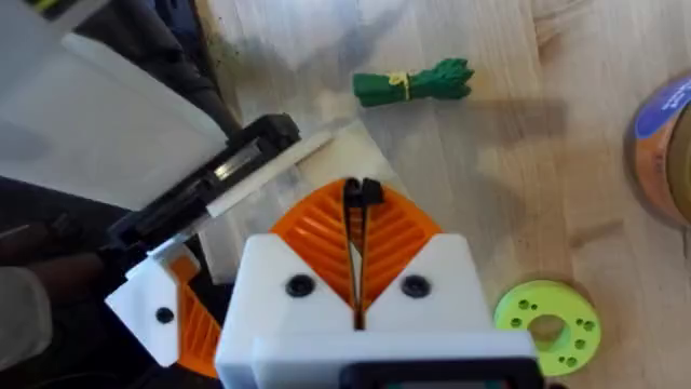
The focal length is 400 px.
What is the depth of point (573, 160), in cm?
34.8
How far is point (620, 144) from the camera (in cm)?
34.0
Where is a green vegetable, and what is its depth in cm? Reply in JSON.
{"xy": [416, 83], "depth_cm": 34.0}
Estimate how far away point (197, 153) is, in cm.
17.8
